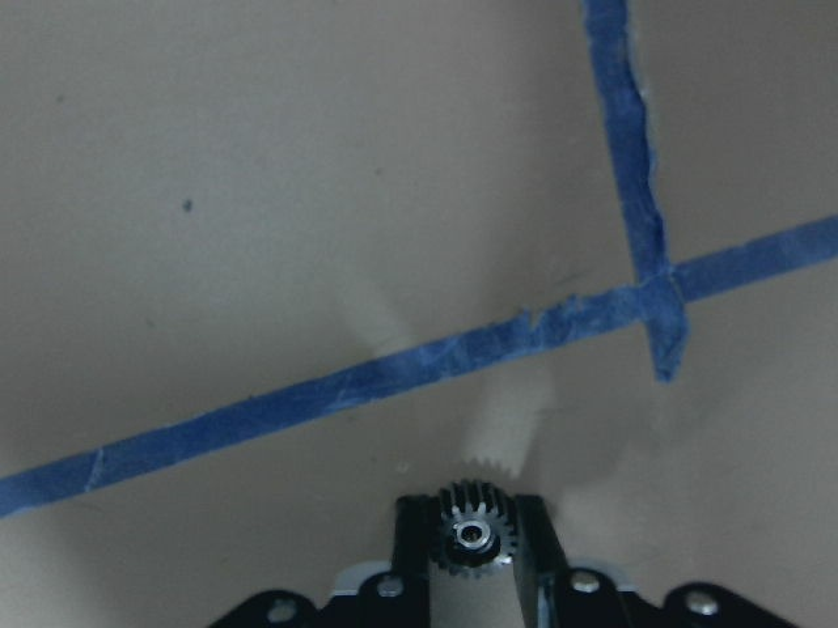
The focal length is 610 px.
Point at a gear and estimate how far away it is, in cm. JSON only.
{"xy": [475, 543], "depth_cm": 15.2}
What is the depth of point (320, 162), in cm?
12.8
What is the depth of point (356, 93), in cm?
12.4
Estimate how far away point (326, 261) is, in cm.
13.4
